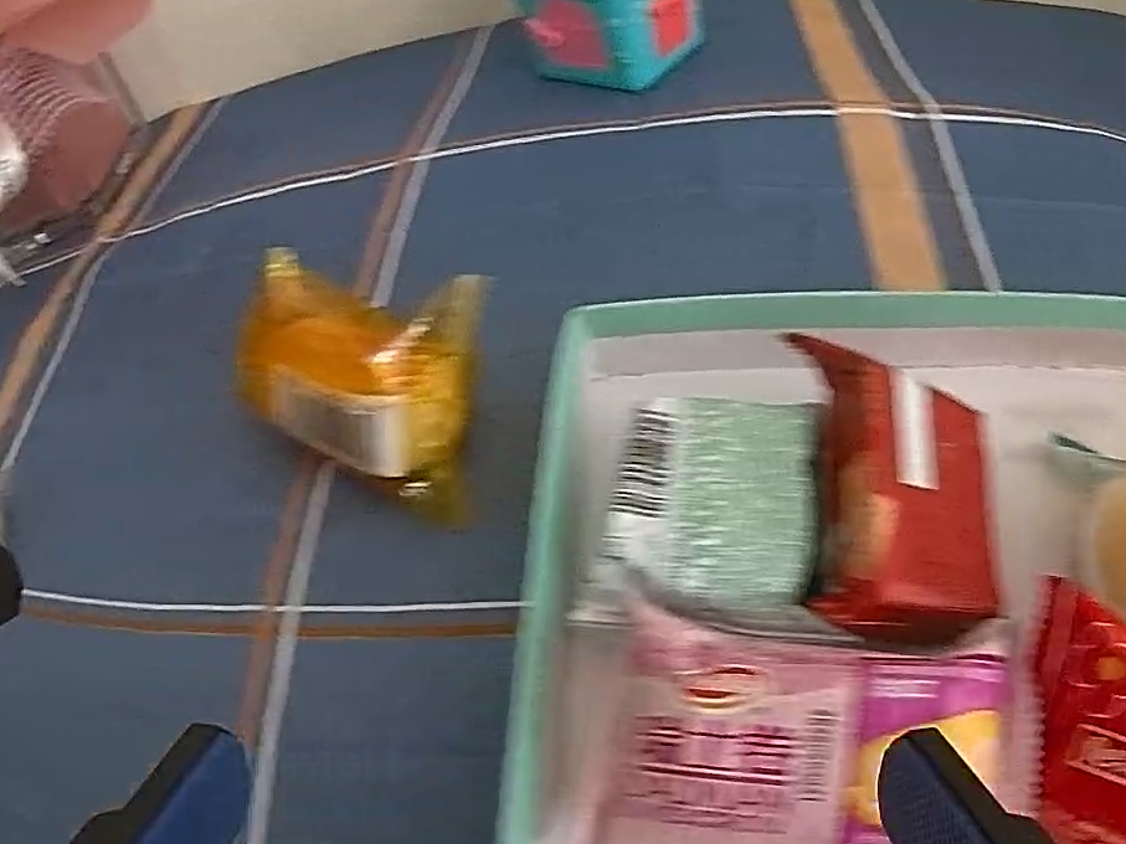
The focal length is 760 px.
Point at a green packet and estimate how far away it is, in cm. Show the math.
Pixel: (711, 513)
Edges: (606, 510), (813, 510)
Apparent span = 813 - 606 = 207 px
Actual span ≈ 5.1 cm
Distance from the camera = focal length × actual span / apparent span = 760 × 5.1 / 207 = 18.7 cm
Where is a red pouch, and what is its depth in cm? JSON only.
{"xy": [904, 513], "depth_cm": 16.1}
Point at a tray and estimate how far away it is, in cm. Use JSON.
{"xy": [1117, 374], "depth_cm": 20.4}
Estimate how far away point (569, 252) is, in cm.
27.6
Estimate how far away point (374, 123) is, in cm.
36.6
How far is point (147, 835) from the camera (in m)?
0.073
